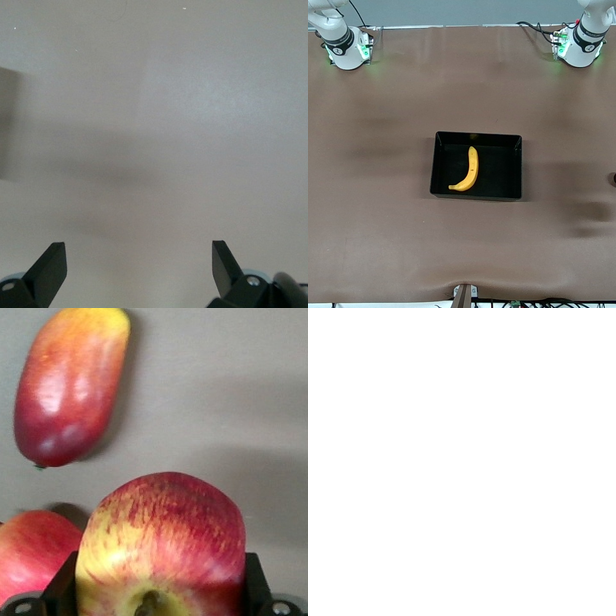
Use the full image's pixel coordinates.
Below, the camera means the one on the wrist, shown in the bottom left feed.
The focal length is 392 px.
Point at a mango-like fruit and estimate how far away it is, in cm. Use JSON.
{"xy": [68, 384], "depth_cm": 24.8}
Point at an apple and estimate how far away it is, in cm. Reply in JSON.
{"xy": [160, 578], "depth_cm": 12.2}
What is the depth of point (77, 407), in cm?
25.2
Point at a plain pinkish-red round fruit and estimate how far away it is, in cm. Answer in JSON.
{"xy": [21, 558], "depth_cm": 25.2}
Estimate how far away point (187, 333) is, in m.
0.287
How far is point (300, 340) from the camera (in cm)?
28.0
